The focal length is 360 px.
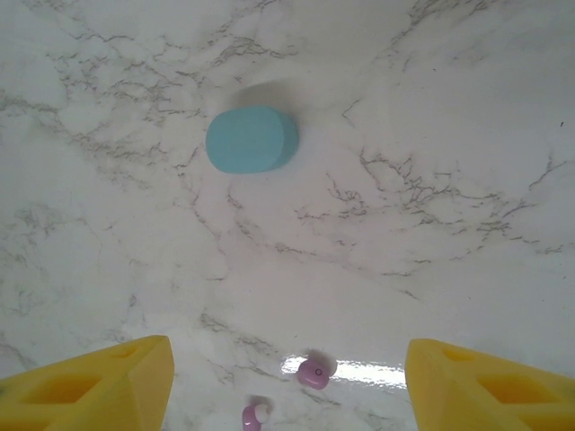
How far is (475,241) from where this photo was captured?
7.41 inches

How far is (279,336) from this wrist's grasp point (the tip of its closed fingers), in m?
0.168

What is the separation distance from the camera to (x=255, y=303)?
10.23 inches

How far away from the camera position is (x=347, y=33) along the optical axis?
20.6 cm

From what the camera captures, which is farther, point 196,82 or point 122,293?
point 122,293

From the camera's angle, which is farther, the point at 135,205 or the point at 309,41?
the point at 135,205

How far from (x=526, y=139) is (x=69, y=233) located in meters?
0.390

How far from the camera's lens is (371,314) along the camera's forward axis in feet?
0.721

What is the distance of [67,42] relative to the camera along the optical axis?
323 millimetres

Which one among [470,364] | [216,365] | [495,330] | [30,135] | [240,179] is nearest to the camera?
[470,364]

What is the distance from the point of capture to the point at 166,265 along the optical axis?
29.8cm

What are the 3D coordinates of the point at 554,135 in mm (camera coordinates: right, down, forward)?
(127, -40, 167)

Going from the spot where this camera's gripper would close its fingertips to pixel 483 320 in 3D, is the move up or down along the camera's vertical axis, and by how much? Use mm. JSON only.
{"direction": "down", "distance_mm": 20}

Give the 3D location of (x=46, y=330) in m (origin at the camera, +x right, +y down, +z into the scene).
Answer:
(-0.276, 0.129, 0.401)

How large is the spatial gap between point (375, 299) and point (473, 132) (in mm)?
109

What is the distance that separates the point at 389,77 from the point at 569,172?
101mm

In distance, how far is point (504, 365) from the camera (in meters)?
0.072

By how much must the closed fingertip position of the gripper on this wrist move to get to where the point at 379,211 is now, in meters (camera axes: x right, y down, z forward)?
(0.054, -0.040, 0.117)

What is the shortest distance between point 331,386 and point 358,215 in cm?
11.9

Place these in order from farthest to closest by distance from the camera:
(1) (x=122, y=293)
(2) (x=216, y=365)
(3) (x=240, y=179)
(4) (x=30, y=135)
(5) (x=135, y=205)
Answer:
1. (4) (x=30, y=135)
2. (1) (x=122, y=293)
3. (5) (x=135, y=205)
4. (2) (x=216, y=365)
5. (3) (x=240, y=179)

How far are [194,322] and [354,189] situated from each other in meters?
0.174

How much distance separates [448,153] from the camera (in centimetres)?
18.9

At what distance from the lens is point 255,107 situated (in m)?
0.213

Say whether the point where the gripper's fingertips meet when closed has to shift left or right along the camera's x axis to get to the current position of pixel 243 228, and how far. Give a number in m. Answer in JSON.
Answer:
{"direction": "left", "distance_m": 0.032}

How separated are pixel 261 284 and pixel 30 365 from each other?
36.6 centimetres

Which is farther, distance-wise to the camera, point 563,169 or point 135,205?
point 135,205

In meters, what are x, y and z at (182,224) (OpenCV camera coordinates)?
(-0.084, 0.005, 0.284)
